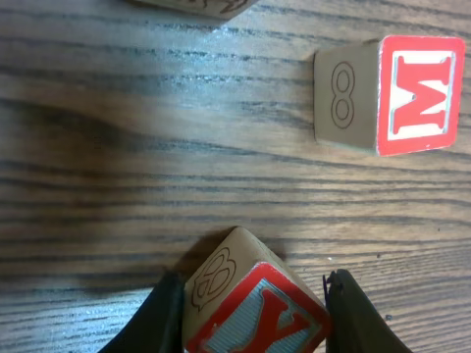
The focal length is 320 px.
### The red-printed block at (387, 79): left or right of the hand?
right

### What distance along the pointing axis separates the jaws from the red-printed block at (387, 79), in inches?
0.5

